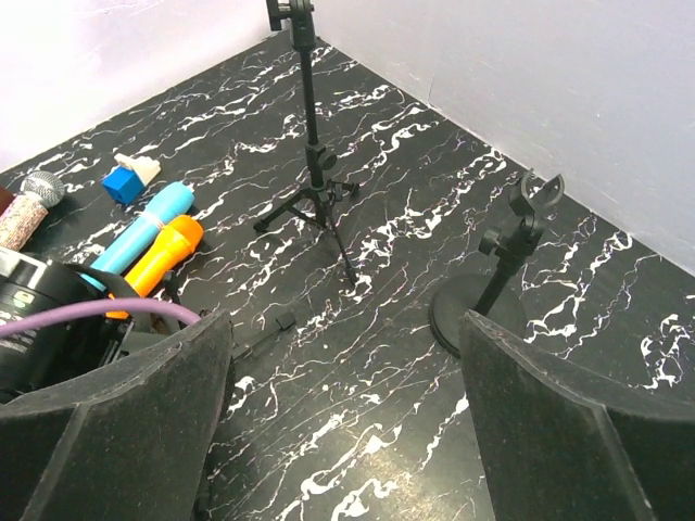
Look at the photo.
The forward offset of the round-base stand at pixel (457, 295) from the gripper's fingertips along the gripper's axis is 22.8 cm.
With respect to the gripper tips, the lateral displacement of the round-base stand is 13.5 cm to the right.
Laterally, the tripod at pixel (324, 192) lies away from the gripper tips by 2.8 cm to the left.
The remaining forward travel before the fingers are even with the tripod at pixel (324, 192) is 31.2 cm.
